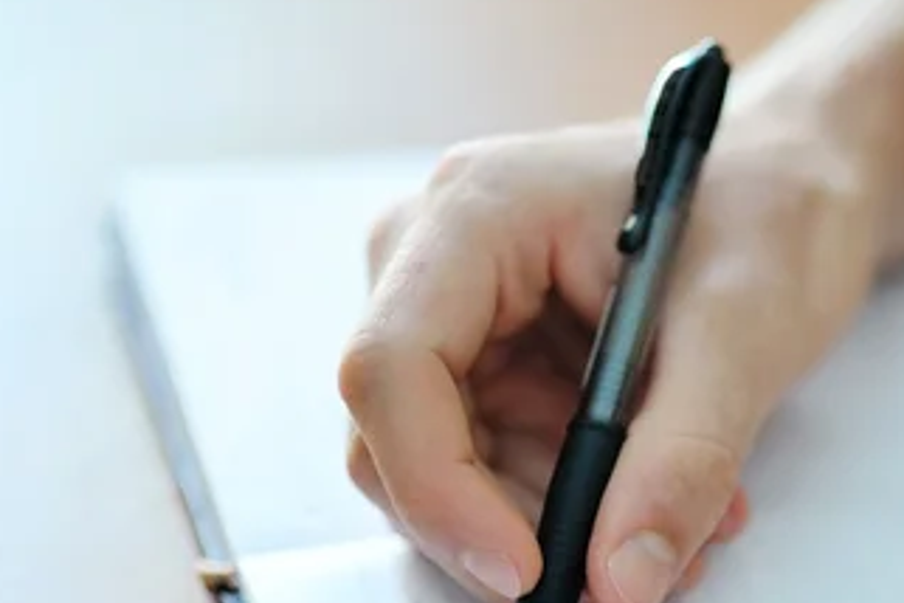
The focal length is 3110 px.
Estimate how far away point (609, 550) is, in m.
0.555
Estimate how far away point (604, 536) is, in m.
0.556
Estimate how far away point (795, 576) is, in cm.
58.6
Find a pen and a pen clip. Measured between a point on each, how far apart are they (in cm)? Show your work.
Pen: pixel (618, 356), depth ≈ 58.0 cm
Pen clip: pixel (666, 133), depth ≈ 60.6 cm
Gap in the image plane ≈ 4.6 cm
Depth gap = 60.6 - 58.0 = 2.6 cm
Straight-line distance = √(gap in the image plane² + depth gap²) = √(4.6² + 2.6²) = 5.3 cm
